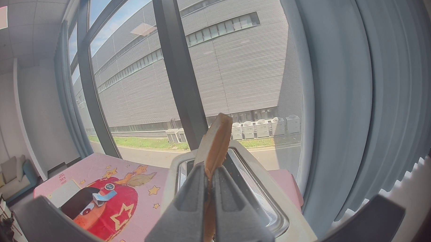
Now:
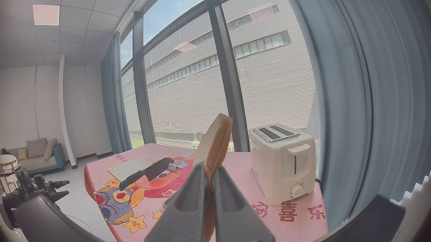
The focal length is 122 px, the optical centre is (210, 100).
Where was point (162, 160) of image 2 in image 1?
[81, 191]
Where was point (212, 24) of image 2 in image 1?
out of view
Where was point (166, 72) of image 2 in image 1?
[110, 60]
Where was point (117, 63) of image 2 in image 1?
[65, 57]
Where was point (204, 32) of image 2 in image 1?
[147, 4]
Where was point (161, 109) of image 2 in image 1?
[111, 106]
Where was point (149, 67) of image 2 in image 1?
[95, 56]
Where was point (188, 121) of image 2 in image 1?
[139, 118]
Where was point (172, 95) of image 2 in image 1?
[119, 88]
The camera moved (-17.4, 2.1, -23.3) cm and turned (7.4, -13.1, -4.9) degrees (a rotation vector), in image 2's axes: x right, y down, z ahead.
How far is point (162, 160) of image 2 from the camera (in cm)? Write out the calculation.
In image 1: (81, 191)
Lens distortion: too large to triangulate
Depth by eye ≈ 49.9 cm
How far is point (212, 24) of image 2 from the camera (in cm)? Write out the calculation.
In image 1: out of view, so can't triangulate
Depth by eye ≈ 93.7 cm
